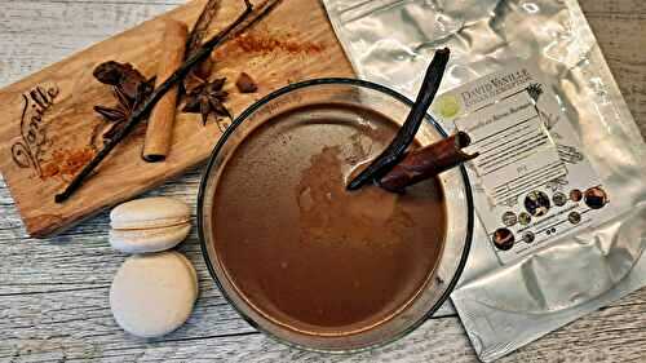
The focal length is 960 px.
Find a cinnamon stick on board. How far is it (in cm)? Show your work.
Pixel: (169, 100)
Opposite edges: (154, 162), (177, 21)
Size in the image = sqrt((177 - 154)**2 + (162 - 21)**2) = 143 px
Real size ~ 7.3 cm
Distance from the camera = focal length * real size / size in the image = 960 * 7.3 / 143 = 49.0 cm
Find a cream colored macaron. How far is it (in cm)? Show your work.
Pixel: (154, 293)
Opposite edges: (116, 322), (190, 264)
Size in the image = sqrt((190 - 116)**2 + (322 - 264)**2) = 94 px
Real size ~ 4.7 cm
Distance from the camera = focal length * real size / size in the image = 960 * 4.7 / 94 = 48.0 cm
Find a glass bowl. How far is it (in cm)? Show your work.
Pixel: (448, 185)
Opposite edges: (260, 100), (423, 322)
Size in the image = sqrt((423 - 260)**2 + (322 - 100)**2) = 275 px
Real size ~ 13.3 cm
Distance from the camera = focal length * real size / size in the image = 960 * 13.3 / 275 = 46.4 cm
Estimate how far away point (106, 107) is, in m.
0.498
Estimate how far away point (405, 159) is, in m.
0.430
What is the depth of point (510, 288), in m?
0.503
